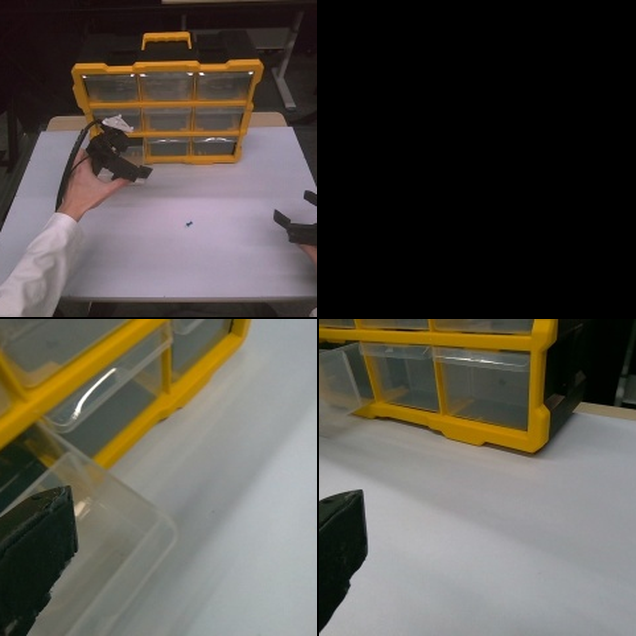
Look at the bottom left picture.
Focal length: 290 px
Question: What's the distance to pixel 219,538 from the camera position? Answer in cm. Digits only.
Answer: 25

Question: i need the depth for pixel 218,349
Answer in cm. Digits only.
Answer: 32

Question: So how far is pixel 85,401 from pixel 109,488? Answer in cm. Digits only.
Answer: 6

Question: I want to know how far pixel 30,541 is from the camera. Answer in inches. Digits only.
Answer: 3

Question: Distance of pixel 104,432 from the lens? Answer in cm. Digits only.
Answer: 25

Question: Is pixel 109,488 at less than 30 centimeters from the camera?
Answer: Yes

